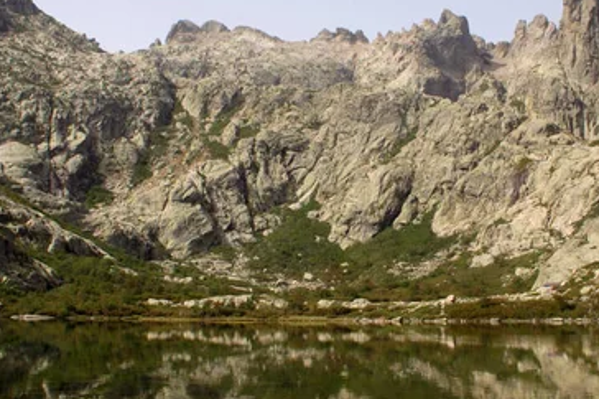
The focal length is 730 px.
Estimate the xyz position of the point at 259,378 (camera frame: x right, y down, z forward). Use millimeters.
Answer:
(-2693, 12072, 49719)

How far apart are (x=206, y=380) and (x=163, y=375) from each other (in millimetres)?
4323

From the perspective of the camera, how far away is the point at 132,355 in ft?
225

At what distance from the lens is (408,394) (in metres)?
41.0

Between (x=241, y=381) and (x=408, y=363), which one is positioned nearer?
(x=241, y=381)

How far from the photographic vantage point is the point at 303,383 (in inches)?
1839

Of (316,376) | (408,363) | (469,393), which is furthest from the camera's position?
(408,363)

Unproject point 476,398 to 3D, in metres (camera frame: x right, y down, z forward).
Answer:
(9.56, 10.73, 39.32)

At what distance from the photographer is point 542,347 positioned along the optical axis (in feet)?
254

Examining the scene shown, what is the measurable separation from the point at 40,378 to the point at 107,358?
16119mm

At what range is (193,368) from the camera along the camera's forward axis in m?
56.6

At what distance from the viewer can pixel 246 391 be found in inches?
1688

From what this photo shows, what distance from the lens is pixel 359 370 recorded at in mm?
54750

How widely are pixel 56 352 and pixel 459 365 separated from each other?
38829 millimetres

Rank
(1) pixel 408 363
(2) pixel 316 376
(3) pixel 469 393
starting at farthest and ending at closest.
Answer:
(1) pixel 408 363, (2) pixel 316 376, (3) pixel 469 393

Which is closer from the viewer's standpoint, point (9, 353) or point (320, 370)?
point (320, 370)

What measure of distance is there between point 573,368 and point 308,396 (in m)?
24.6

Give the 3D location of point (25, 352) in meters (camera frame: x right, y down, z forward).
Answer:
(-26.05, 14.53, 71.07)

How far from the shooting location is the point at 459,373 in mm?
51835

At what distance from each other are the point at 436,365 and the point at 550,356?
44.2 feet

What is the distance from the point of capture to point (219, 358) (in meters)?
65.8

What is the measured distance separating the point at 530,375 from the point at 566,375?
99.9 inches
